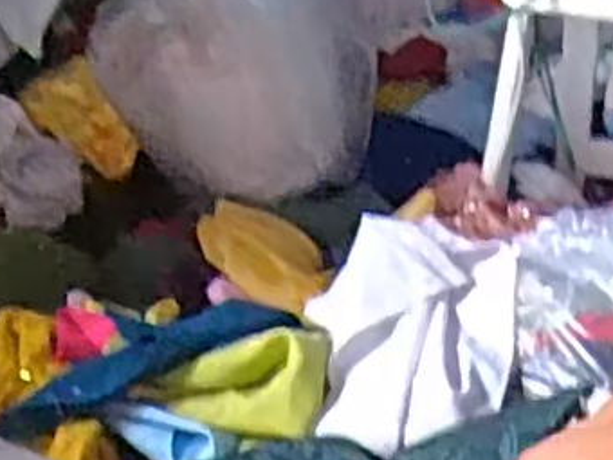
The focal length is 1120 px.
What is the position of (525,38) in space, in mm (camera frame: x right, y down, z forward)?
(225, -195, 1148)

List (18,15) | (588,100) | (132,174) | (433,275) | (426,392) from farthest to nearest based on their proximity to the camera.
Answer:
1. (132,174)
2. (588,100)
3. (18,15)
4. (433,275)
5. (426,392)

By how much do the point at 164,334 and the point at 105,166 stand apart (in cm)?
65.8

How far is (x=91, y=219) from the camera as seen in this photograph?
153.7 centimetres

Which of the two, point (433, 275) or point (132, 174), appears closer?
point (433, 275)

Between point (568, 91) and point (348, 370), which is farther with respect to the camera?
point (568, 91)

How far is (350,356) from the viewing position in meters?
0.898

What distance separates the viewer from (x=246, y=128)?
4.285 feet

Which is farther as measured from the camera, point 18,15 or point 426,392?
point 18,15

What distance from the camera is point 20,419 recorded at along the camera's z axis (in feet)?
2.873

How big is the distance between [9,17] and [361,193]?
1.534 feet

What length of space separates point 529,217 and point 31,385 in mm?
490

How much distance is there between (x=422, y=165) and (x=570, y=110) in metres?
0.201

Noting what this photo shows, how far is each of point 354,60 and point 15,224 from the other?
19.92 inches

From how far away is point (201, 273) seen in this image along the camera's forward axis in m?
1.160

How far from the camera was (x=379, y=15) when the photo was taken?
176.8 cm

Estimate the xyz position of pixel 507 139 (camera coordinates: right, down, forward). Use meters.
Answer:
(0.215, -0.096, 1.191)

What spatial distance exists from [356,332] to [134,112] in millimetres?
631

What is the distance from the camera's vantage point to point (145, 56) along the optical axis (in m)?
1.348

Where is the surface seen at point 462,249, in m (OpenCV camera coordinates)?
(0.144, 0.018, 1.023)

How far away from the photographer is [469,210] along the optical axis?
1.103 meters

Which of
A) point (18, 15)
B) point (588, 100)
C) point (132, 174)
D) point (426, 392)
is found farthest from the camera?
point (132, 174)

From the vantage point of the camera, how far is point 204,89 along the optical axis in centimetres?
130.1
